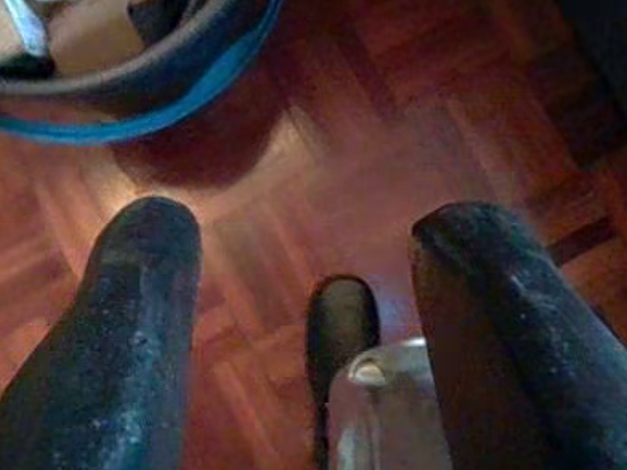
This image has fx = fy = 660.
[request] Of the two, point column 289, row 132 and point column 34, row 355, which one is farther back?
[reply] point column 289, row 132
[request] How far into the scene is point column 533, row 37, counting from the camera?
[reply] about 658 mm
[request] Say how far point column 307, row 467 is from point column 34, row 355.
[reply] about 618 mm
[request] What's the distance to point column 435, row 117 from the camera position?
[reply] about 652 mm
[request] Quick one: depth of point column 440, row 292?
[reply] about 96 mm
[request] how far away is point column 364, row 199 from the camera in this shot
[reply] about 647 mm
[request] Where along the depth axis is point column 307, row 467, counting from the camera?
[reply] about 644 mm
